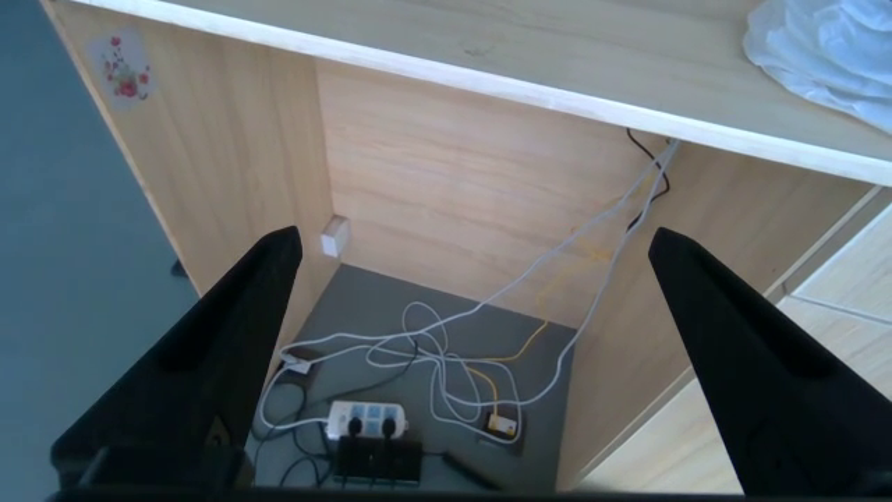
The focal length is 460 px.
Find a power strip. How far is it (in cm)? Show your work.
Position in the image: (368, 419)
Opposite edges: (328, 420), (406, 420)
Apparent size = 406 − 328 = 78 px
Real size ≈ 17.5 cm
Depth = focal length × real size / apparent size = 460 × 17.5 / 78 = 103.2 cm
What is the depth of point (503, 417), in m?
1.093
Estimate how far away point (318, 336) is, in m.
1.183
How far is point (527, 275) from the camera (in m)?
1.153
